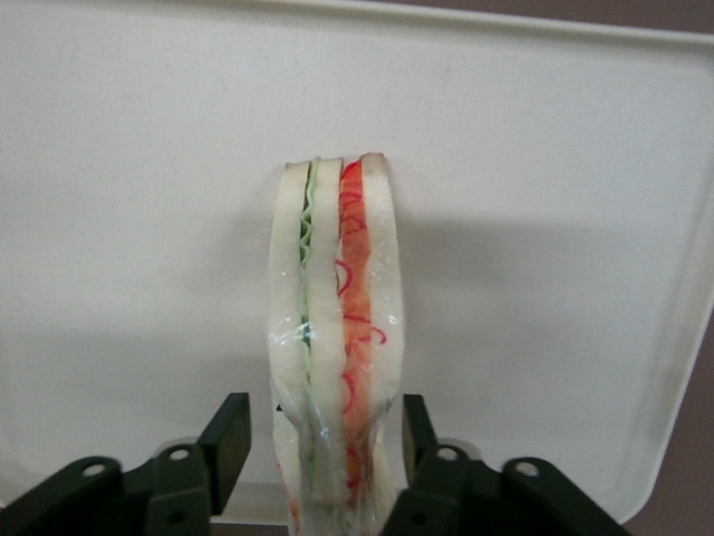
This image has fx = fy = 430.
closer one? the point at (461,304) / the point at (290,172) The point at (290,172).
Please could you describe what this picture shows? A plastic-wrapped sandwich with green and orange-red fillings lies on a pale tray, with two black gripper fingers reaching in from the bottom of the picture.
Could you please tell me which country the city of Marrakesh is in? Morocco
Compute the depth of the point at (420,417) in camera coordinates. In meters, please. ~0.136m.
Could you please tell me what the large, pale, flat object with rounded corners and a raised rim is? It is a white or cream tray.
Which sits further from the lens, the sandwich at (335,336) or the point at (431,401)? The point at (431,401).
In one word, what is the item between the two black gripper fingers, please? Sandwich
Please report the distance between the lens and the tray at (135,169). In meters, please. ~0.198m.
